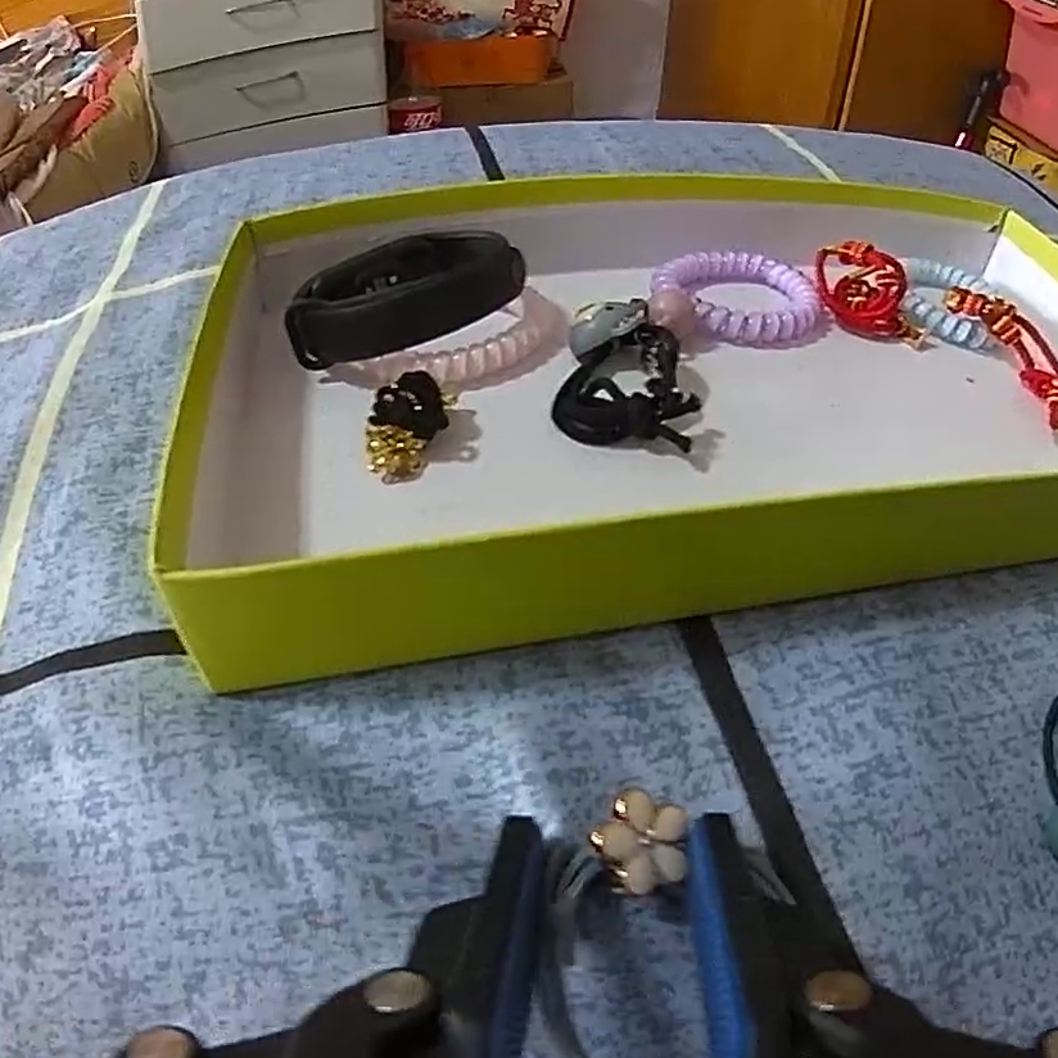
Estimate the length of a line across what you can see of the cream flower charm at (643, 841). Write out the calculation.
Physical span ≈ 1.5 cm
Edges: (622, 890), (661, 803)
Span in the image = √((661 − 622)² + (890 − 803)²) = 95 px
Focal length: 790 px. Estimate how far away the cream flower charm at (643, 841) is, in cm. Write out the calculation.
Depth = focal length × physical span / span in the image = 790 × 1.5 / 95 = 12.5 cm
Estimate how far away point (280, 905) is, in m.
0.115
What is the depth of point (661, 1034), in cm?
10.9
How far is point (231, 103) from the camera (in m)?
0.921
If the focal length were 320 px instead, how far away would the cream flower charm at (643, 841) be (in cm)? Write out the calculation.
Depth = focal length × physical span / span in the image = 320 × 1.5 / 95 = 5.1 cm
